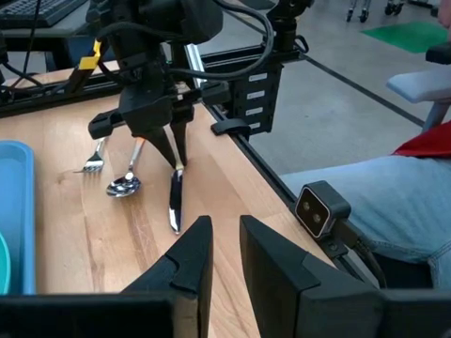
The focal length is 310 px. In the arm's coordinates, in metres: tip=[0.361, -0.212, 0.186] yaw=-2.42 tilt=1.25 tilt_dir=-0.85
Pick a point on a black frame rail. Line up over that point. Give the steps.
Black frame rail: at (265, 173)
Going straight down, the gripper lands: below the picture
Error right in the picture ≈ 0.082 m
Error up in the picture ≈ 0.245 m
Picture right, in the arm's axes = (cos(yaw), sin(yaw)) = (cos(-2.42), sin(-2.42)) = (-0.751, -0.661)
Picture up, in the arm's axes = (-sin(yaw), cos(yaw)) = (0.661, -0.751)
Move = error right × picture right + error up × picture up = 0.082 × (-0.751, -0.661) + 0.245 × (0.661, -0.751) = (0.100, -0.238) m
Goal = tip + move = (0.361, -0.212) + (0.100, -0.238) = (0.461, -0.450) m
Length of the move = √(0.100² + (-0.238)²) = 0.258 m
Lined up to begin with (within 0.02 m)? 0.258 ≥ 0.02, so no
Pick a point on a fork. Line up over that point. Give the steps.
Fork: at (94, 161)
Going straight down, the gripper lands: below the picture
Error right in the picture ≈ -0.156 m
Error up in the picture ≈ 0.278 m
Picture right, in the arm's axes = (cos(yaw), sin(yaw)) = (cos(-2.42), sin(-2.42)) = (-0.751, -0.661)
Picture up, in the arm's axes = (-sin(yaw), cos(yaw)) = (0.661, -0.751)
Move = error right × picture right + error up × picture up = -0.156 × (-0.751, -0.661) + 0.278 × (0.661, -0.751) = (0.301, -0.106) m
Goal = tip + move = (0.361, -0.212) + (0.301, -0.106) = (0.662, -0.318) m
Length of the move = √(0.301² + (-0.106)²) = 0.319 m
Lined up to begin with (within 0.02 m)? 0.319 ≥ 0.02, so no
